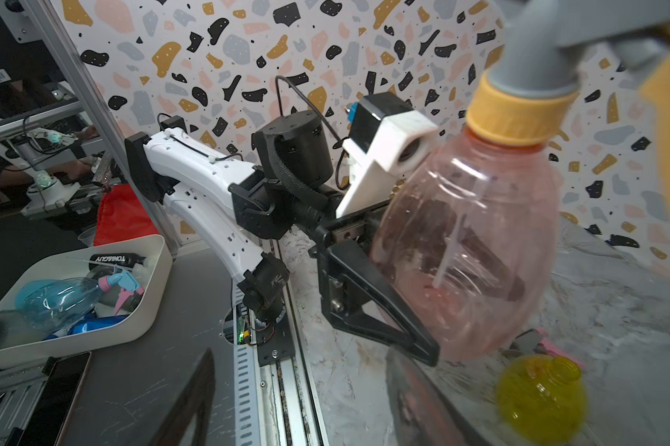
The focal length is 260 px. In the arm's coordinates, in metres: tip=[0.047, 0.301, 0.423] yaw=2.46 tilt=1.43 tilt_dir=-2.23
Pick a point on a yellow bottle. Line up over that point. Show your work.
Yellow bottle: at (541, 394)
Spot straight below the gripper: below the image
Offset right in the image ≈ 0.258 m
Offset up in the image ≈ 0.101 m
Image right, in the arm's axes = (cos(yaw), sin(yaw)) = (cos(2.46), sin(2.46)) = (-0.777, 0.630)
Image up, in the arm's axes = (-sin(yaw), cos(yaw)) = (-0.630, -0.777)
Move = offset right * image right + offset up * image up = 0.258 * (-0.777, 0.630) + 0.101 * (-0.630, -0.777) = (-0.264, 0.084) m
Target = tip + move = (0.047, 0.301) + (-0.264, 0.084) = (-0.217, 0.385) m
Distance to move = sqrt((-0.264)^2 + 0.084^2) = 0.277 m
Lined up before the move (within 0.02 m)? 0.277 >= 0.02, so no
